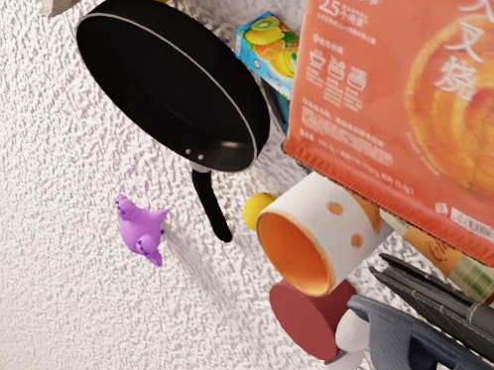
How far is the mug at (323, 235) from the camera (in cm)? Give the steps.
Edges: (285, 279), (367, 201)
True size ≈ 9.2 cm
Apparent size = √((367 - 285)² + (279 - 201)²) = 113 px
Focal length ≈ 910 px
Distance = focal length · true size / apparent size = 910 · 9.2 / 113 = 74.1 cm
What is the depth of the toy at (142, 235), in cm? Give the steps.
Edges: (120, 196), (160, 265)
True size ≈ 9.9 cm
Apparent size = √((160 - 120)² + (265 - 196)²) = 80 px
Distance = focal length · true size / apparent size = 910 · 9.9 / 80 = 112.6 cm
